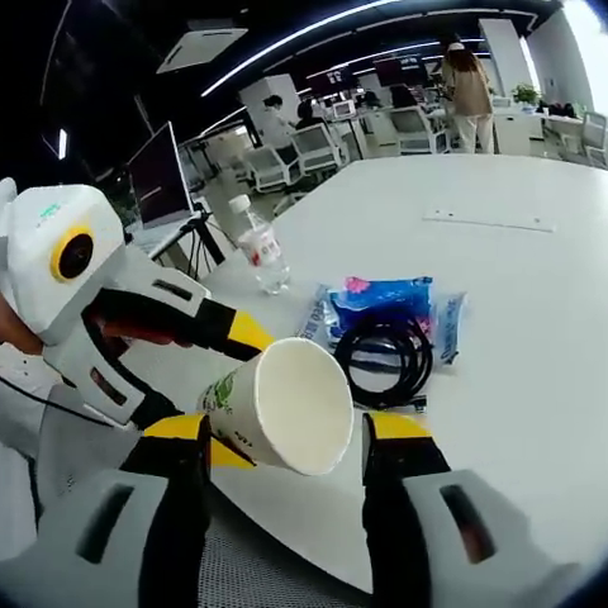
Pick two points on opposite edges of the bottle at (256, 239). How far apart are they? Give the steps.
Actual span ≈ 17.7 cm
Endpoints: (239, 195), (278, 293)
Span in pixels = √((278 − 239)² + (293 − 195)²) = 105 px
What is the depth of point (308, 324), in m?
0.350
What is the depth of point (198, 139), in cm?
506.0
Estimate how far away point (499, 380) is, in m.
0.188
